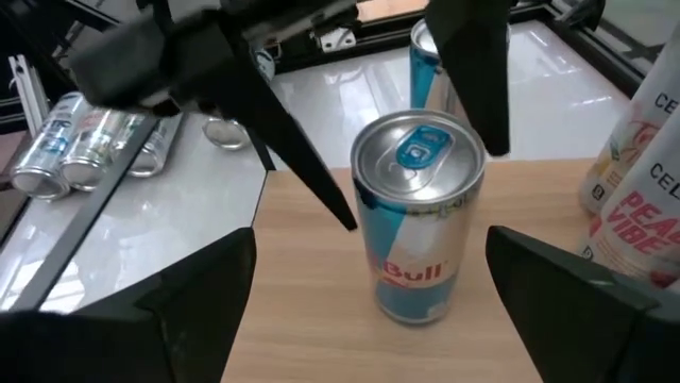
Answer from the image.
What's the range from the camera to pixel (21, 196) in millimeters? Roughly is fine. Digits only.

431

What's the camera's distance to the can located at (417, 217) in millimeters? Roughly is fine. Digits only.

128

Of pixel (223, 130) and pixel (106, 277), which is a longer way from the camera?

pixel (223, 130)

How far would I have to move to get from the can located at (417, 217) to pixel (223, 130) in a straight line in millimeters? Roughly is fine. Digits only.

323

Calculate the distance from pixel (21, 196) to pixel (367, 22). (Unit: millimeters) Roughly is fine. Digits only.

531

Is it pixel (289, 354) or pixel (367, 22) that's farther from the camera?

pixel (367, 22)

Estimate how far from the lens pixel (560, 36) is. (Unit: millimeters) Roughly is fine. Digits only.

459

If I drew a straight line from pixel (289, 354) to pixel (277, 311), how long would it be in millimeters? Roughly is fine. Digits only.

31

